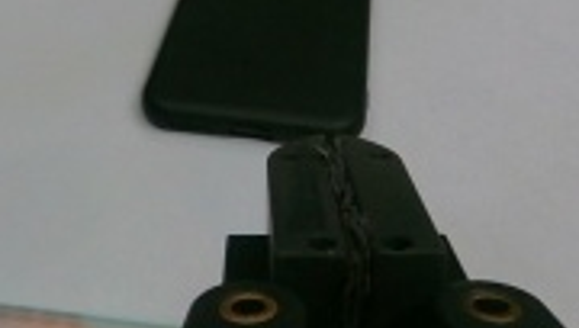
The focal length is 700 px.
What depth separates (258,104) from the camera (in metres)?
0.237

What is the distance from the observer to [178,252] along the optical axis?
20.5cm

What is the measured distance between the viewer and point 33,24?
276 mm

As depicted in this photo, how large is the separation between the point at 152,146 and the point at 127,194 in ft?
0.074

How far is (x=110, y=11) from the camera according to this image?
11.19 inches

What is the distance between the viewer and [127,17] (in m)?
0.283

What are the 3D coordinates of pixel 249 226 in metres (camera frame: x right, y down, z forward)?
(-0.013, 0.019, 0.214)

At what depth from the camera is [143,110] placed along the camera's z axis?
0.803ft

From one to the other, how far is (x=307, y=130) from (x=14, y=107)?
4.06 inches

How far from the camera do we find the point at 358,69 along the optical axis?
253mm

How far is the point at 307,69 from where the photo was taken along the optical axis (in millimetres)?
251

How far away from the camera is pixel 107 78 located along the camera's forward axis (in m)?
0.256

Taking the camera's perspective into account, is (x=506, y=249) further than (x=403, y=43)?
No

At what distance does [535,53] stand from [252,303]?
0.241 m

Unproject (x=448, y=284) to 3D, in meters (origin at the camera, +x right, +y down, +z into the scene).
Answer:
(0.018, 0.013, 0.079)

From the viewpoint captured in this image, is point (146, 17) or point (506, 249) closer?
point (506, 249)

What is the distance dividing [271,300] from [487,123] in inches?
7.74

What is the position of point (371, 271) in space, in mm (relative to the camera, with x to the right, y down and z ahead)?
(9, 12, 78)

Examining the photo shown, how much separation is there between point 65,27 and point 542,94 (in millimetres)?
186

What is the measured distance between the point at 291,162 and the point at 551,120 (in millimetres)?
184
